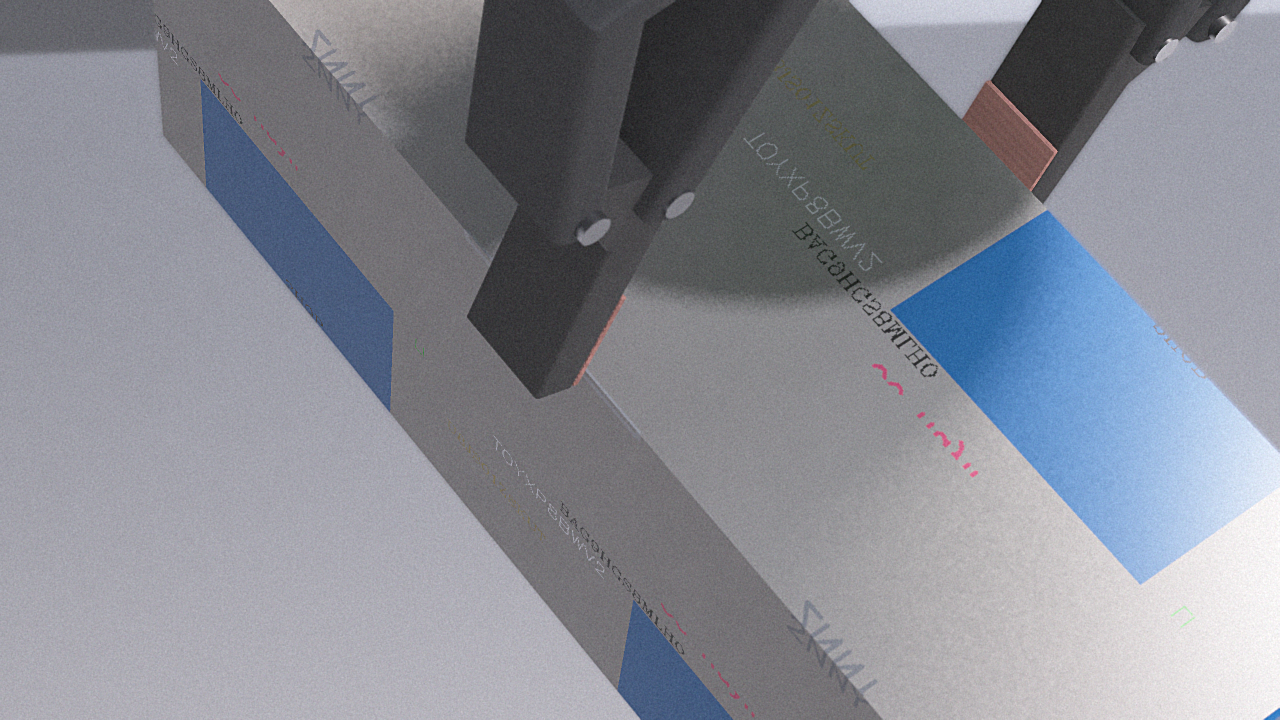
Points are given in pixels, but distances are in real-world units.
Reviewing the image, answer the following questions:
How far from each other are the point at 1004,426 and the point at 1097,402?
0.045 feet

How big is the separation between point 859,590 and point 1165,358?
0.06 meters

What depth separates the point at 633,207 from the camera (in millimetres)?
415

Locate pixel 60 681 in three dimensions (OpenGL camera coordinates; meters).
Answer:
(-0.203, -0.113, -1.163)

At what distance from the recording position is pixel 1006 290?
45.7 cm

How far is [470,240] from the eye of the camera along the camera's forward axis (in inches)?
17.90

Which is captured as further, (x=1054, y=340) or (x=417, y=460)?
(x=417, y=460)

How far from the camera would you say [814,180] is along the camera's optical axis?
1.520ft

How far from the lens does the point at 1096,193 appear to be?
2581 mm

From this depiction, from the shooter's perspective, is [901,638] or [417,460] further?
[417,460]

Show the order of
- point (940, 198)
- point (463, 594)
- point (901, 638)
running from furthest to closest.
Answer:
point (463, 594)
point (940, 198)
point (901, 638)

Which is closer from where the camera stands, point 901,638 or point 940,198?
point 901,638

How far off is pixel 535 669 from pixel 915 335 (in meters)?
0.73

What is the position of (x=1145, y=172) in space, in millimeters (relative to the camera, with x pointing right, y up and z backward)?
(415, 154, -2723)

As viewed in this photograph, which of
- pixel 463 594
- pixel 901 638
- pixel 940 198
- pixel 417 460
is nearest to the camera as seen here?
pixel 901 638

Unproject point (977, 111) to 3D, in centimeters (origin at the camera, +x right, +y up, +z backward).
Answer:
(5.2, 3.8, -50.6)

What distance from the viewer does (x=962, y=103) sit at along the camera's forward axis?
11.144 ft

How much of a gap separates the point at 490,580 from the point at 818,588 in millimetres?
881

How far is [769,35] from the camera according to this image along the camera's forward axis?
39.7cm

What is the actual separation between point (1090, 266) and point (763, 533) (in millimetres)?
64

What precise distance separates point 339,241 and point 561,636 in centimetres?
72.4

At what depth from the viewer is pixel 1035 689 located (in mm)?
425

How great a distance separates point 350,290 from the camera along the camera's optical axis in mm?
507
